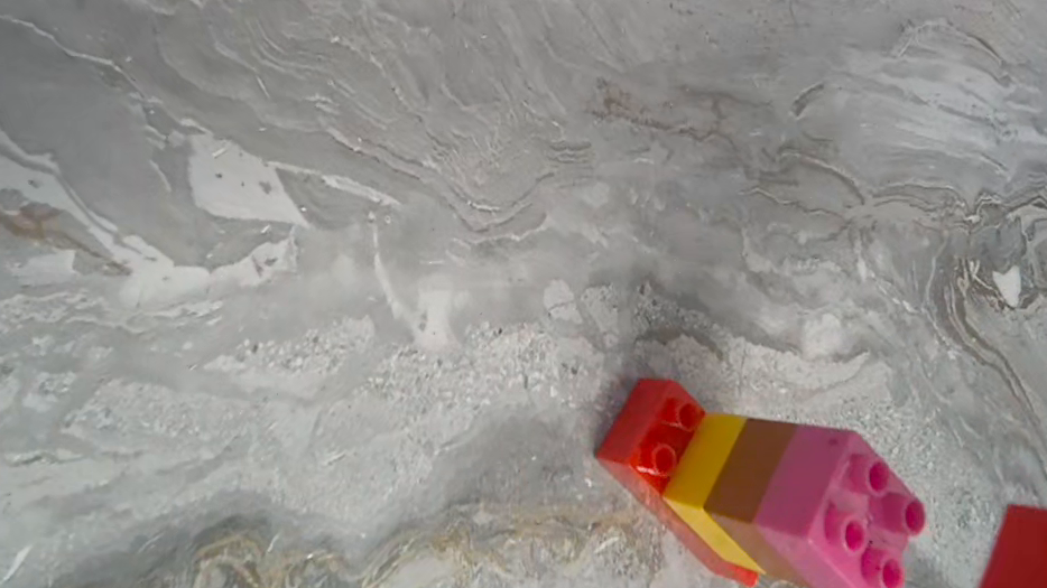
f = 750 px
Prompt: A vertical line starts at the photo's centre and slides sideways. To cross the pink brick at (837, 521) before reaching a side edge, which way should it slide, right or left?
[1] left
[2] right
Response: 2

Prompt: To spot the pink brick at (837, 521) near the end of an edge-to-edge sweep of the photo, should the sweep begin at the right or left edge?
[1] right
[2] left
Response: 2

